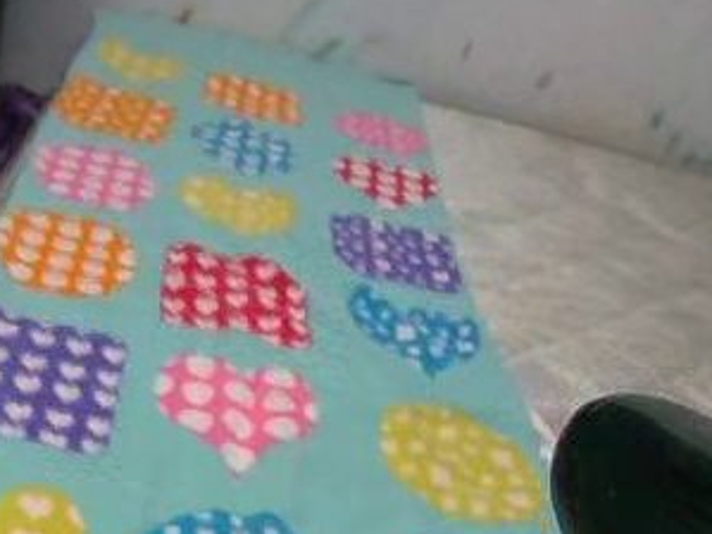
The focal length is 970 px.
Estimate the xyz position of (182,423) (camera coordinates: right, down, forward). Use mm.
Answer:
(-121, 109, 665)

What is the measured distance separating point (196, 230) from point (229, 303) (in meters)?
0.12

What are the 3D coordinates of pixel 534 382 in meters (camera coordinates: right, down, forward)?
(0.154, 0.103, 0.874)

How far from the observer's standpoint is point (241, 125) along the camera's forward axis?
3.841ft

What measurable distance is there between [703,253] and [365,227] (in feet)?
1.60

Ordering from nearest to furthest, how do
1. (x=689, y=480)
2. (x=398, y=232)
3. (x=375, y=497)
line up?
(x=689, y=480) < (x=375, y=497) < (x=398, y=232)

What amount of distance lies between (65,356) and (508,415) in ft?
1.19

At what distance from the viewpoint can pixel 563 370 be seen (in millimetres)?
912

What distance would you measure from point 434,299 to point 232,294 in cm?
21.5

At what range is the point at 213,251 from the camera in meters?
0.89

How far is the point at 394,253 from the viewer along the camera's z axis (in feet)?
3.30

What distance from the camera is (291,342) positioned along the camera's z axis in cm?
80.1

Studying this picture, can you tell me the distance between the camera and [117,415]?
0.65m

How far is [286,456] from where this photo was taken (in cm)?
67.2

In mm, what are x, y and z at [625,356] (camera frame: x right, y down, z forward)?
(255, 88, 974)

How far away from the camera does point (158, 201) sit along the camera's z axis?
93.7cm

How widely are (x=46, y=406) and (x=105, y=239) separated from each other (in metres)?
0.24

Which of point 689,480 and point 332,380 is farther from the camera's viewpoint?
point 332,380

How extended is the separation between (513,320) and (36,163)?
48.5 centimetres

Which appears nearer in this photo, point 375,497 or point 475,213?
point 375,497

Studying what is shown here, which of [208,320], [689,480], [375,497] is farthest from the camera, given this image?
[208,320]

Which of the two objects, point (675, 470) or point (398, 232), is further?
point (398, 232)

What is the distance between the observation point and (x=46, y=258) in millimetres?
784
